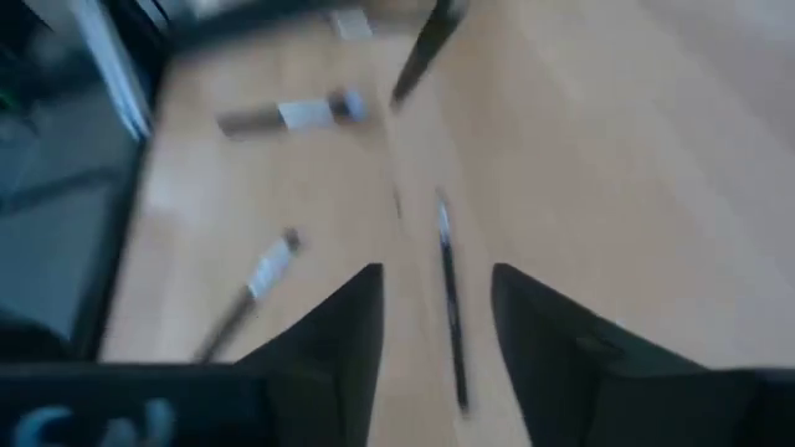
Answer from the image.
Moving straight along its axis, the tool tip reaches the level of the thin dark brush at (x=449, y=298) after 0.120 meters.
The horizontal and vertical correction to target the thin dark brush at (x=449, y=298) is 0.021 meters right and 0.074 meters down.
